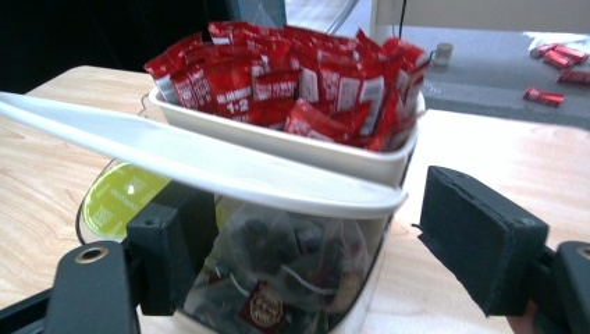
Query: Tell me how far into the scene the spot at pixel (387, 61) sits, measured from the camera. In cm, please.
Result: Somewhere near 14.8 cm.
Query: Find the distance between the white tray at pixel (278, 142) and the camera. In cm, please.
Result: It's about 14.6 cm away.
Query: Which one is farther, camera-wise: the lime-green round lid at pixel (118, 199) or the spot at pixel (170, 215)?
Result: The lime-green round lid at pixel (118, 199), it's more distant.
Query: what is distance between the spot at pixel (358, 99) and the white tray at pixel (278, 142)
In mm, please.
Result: Close to 47 mm.
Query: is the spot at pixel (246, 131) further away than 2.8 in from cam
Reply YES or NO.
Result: YES
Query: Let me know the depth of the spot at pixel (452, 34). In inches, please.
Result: Its depth is about 78.9 in.
